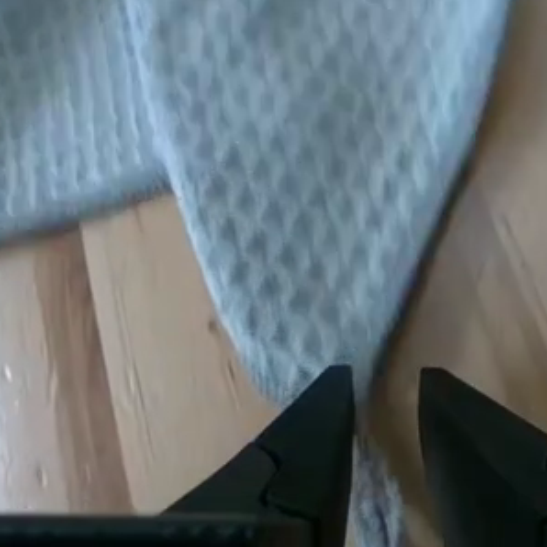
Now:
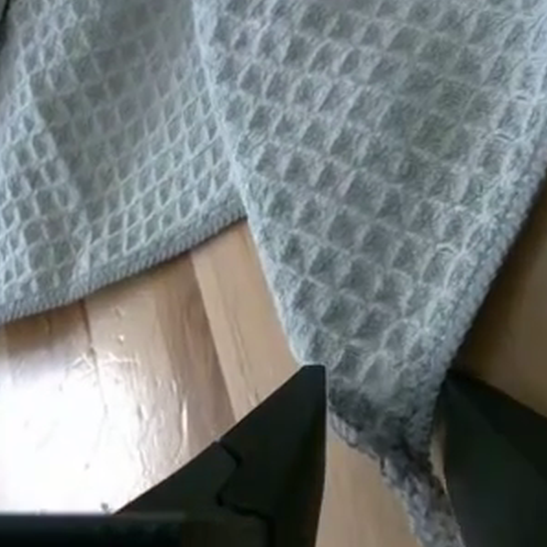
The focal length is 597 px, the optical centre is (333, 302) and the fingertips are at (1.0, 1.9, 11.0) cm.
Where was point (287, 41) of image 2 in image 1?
[226, 47]
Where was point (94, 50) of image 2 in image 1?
[0, 7]
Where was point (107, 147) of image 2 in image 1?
[0, 104]
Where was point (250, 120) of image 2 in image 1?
[188, 111]
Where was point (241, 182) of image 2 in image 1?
[175, 163]
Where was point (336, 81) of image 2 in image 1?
[271, 88]
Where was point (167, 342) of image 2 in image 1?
[44, 307]
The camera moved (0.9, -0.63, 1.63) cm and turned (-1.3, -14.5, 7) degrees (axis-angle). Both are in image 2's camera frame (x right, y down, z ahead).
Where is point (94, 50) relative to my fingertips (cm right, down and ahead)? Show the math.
Same point in image 1: (0, 7)
Lens distortion: small
Corrected for the turn = (0, 7) rotated by (1.3, 14.5, -7) degrees = (145, 52)
Disparity in x = 145 − 94 = 51 px
Pixels from centre = 145 − 333 = -188 px
Depth = (focal length × move right − pixels from centre × move ahead) ÷ disparity = (597 × 0.9 − (-188) × 1.63) ÷ 51 = (537.3 − (-306.44)) ÷ 51 = 843.74 ÷ 51 = 16.5 cm
Right of the camera = (x − centre x) × depth ÷ focal length = (94 − 333) × 16.5 ÷ 597 = -6.6 cm
Down from the camera = (y − centre y) × depth ÷ focal length = (50 − 302) × 16.5 ÷ 597 = -7.0 cm
From the fingertips = (right, down, depth) − fingertips = (-6.6, -7.0, 16.5) − (1.0, 1.9, 11.0) = (-7.6, -8.9, 5.5) cm
Between the fingers? no
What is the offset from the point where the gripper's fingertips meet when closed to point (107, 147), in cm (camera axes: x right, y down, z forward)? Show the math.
Same point in image 1: (0, 104)
Lens distortion: small
Corrected for the turn = (0, 104) rotated by (1.3, 14.5, -7) degrees = (156, 139)
Disparity in x = 156 − 107 = 49 px
Pixels from centre = 156 − 333 = -177 px
Depth = (focal length × move right − pixels from centre × move ahead) ÷ disparity = (597 × 0.9 − (-177) × 1.63) ÷ 49 = (537.3 − (-288.51)) ÷ 49 = 825.81 ÷ 49 = 16.9 cm
Right of the camera = (x − centre x) × depth ÷ focal length = (107 − 333) × 16.9 ÷ 597 = -6.4 cm
Down from the camera = (y − centre y) × depth ÷ focal length = (147 − 302) × 16.9 ÷ 597 = -4.4 cm
From the fingertips = (right, down, depth) − fingertips = (-6.4, -4.4, 16.9) − (1.0, 1.9, 11.0) = (-7.4, -6.3, 5.9) cm
Between the fingers? no
